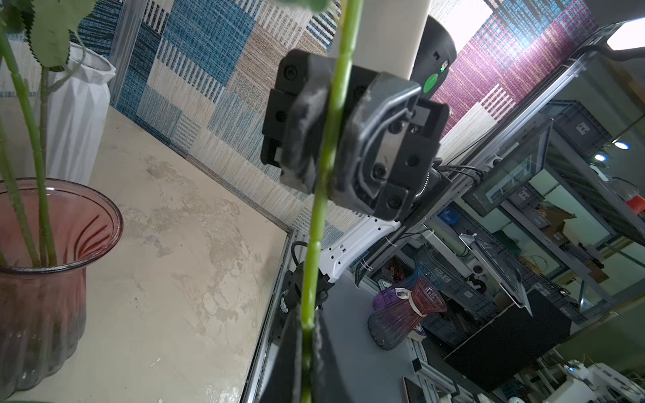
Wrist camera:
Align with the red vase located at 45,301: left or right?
Pretty sure it's left.
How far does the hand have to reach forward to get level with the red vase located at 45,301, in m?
It's 0.080 m.
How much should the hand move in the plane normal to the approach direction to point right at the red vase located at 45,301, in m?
Move the gripper 0.241 m to the left and 0.085 m down.
